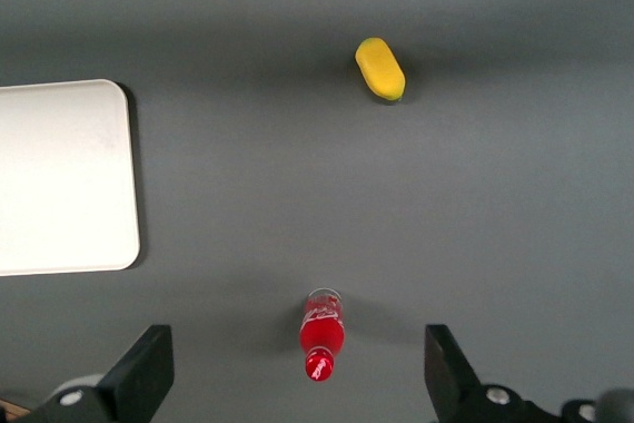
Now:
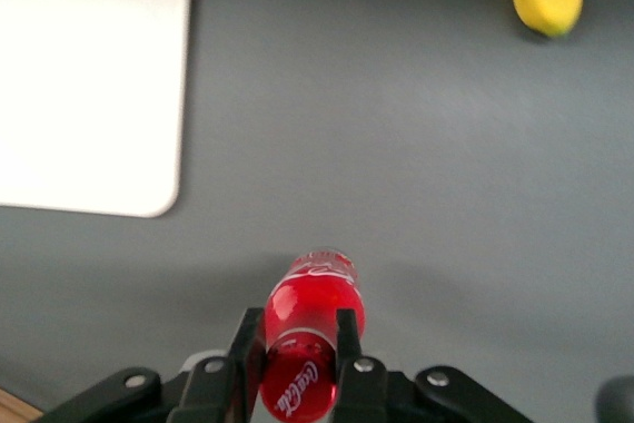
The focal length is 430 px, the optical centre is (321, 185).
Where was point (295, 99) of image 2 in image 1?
[216, 169]
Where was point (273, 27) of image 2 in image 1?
[192, 118]
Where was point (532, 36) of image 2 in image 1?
[380, 100]
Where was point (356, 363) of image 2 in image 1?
on the gripper
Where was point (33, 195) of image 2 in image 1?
[35, 265]
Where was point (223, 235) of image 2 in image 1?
[179, 275]
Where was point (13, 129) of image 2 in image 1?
[12, 219]
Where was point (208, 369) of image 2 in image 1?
on the gripper
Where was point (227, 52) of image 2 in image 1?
[162, 141]
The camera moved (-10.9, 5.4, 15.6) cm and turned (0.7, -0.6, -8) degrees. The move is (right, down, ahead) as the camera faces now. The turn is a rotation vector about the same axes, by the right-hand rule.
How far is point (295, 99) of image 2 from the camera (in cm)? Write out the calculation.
Match in image 1: (216, 169)
Lens distortion: small
With the camera's turn undone = (216, 169) rotated by (-0.7, 0.6, 8) degrees = (224, 160)
Parallax in x = 224 − 295 = -71 px
Pixels from centre = 224 − 321 = -97 px
Depth = (focal length × move right − pixels from centre × move ahead) ÷ parallax = (430 × (-10.9) − (-97) × 15.6) ÷ (-71) = (-4687 − (-1513.2)) ÷ (-71) = -3173.8 ÷ (-71) = 44.7 cm
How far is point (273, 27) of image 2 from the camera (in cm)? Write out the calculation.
Match in image 1: (192, 118)
Lens distortion: small
With the camera's turn undone = (192, 118) rotated by (-0.7, 0.6, 8) degrees = (207, 107)
Parallax in y = 107 − 27 = 80 px
Pixels from centre = 107 − 185 = -78 px
Depth = (focal length × move down − pixels from centre × move ahead) ÷ parallax = (430 × 5.4 − (-78) × 15.6) ÷ 80 = (2322 − (-1216.8)) ÷ 80 = 3538.8 ÷ 80 = 44.2 cm
